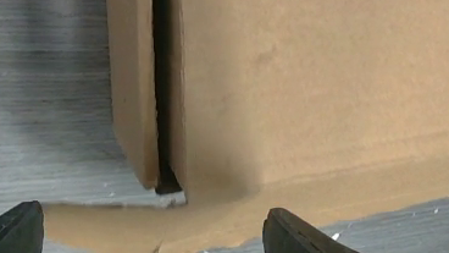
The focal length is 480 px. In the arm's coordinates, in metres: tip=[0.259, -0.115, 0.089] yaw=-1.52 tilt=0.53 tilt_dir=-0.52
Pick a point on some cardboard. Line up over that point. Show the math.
Cardboard: at (352, 58)
Where the gripper would land: (97, 121)
Offset right in the picture ≈ 0.071 m
Offset up in the picture ≈ 0.042 m
Picture right, in the arm's axes = (cos(yaw), sin(yaw)) = (cos(-1.52), sin(-1.52)) = (0.051, -0.999)
Picture up, in the arm's axes = (-sin(yaw), cos(yaw)) = (0.999, 0.051)
Move = offset right × picture right + offset up × picture up = 0.071 × (0.051, -0.999) + 0.042 × (0.999, 0.051) = (0.046, -0.069) m
Target = tip + move = (0.259, -0.115) + (0.046, -0.069) = (0.305, -0.184) m
Length of the move = √(0.046² + (-0.069)²) = 0.083 m
Lined up already (within 0.02 m)? 0.083 ≥ 0.02, so no
